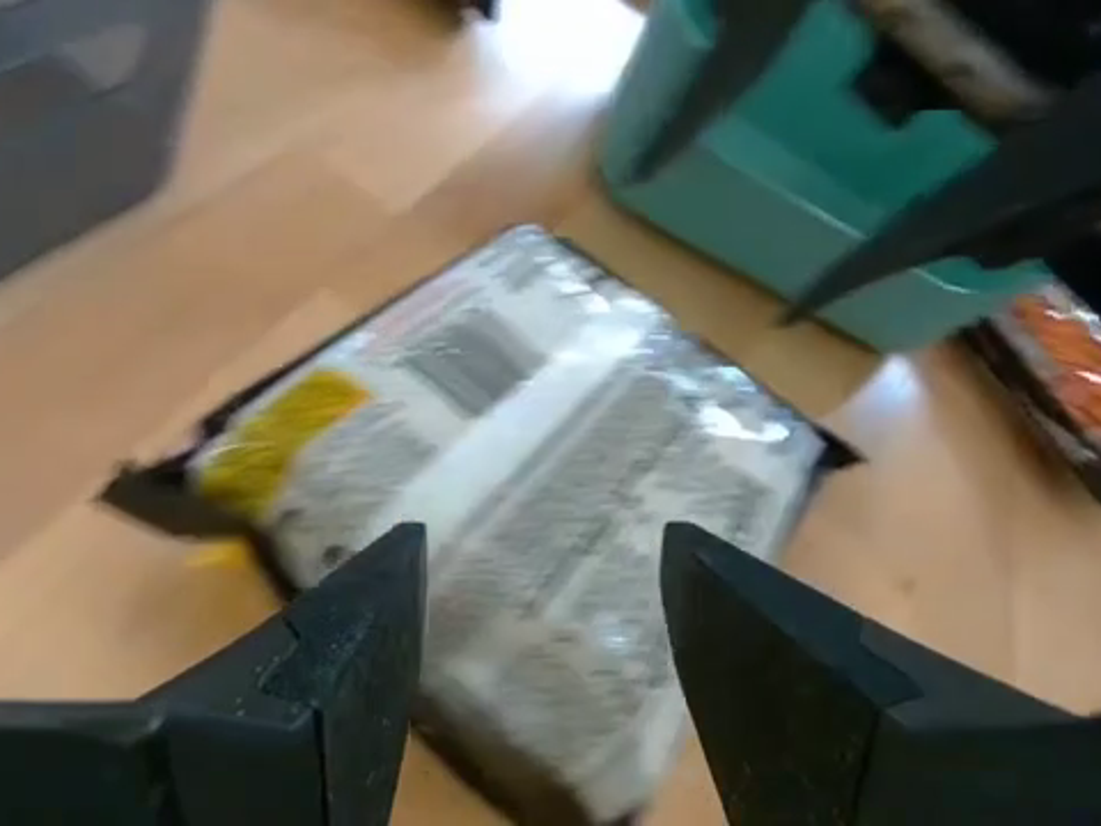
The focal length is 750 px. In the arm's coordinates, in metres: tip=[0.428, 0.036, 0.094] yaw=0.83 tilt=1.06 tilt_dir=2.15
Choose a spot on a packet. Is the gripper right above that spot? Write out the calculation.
Packet: pixel (512, 480)
Where the gripper would land: (456, 628)
Offset right in the image: about 0.011 m
Offset up in the image: about 0.032 m
Image right, in the arm's axes = (cos(yaw), sin(yaw)) = (cos(0.83), sin(0.83)) = (0.675, 0.738)
Image up, in the arm's axes = (-sin(yaw), cos(yaw)) = (-0.738, 0.675)
Move = offset right * image right + offset up * image up = 0.011 * (0.675, 0.738) + 0.032 * (-0.738, 0.675) = (-0.016, 0.030) m
New position = tip + move = (0.428, 0.036) + (-0.016, 0.030) = (0.412, 0.066) m
Length of the move = sqrt((-0.016)^2 + 0.030^2) = 0.034 m
Lined up (within 0.02 m)? 0.034 >= 0.02, so no
